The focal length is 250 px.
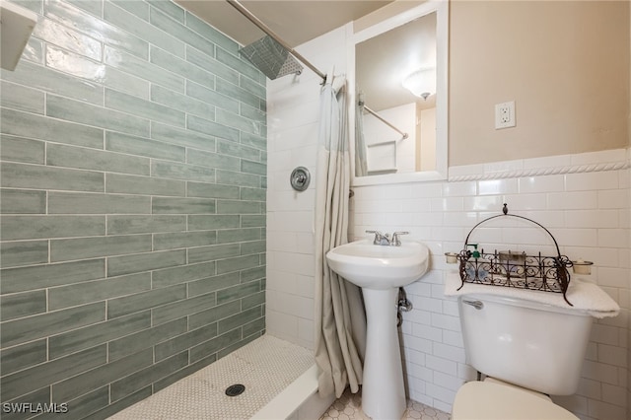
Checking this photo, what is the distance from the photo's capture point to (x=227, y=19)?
60.9 inches

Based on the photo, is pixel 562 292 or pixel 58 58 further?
pixel 58 58

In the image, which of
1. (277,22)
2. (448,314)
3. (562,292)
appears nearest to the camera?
(562,292)

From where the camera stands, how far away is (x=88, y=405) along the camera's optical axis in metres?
1.08

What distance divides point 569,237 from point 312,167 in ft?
4.36

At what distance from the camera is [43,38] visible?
990 millimetres

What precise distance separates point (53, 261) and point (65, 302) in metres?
0.18

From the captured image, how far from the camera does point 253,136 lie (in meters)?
1.83

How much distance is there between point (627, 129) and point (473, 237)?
2.11ft

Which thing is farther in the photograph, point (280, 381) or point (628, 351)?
point (280, 381)

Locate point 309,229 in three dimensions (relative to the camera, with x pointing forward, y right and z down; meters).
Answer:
(1.73, -0.04, 0.13)

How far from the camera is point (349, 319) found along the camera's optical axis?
4.55ft

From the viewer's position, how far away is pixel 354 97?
1561 millimetres

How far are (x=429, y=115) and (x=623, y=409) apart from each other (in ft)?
4.62

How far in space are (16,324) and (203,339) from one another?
2.67 feet

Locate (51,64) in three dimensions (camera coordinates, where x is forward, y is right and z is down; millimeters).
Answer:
(1007, -1061, -585)

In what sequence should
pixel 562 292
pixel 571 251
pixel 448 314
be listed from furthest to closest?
pixel 448 314, pixel 571 251, pixel 562 292

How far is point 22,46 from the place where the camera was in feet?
2.10

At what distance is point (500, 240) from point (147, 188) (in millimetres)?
1714

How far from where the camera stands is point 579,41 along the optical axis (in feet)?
3.27

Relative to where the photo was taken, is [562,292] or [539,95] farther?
[539,95]

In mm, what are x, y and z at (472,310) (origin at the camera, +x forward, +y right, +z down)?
(969, 609, 387)

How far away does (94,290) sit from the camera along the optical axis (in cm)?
111
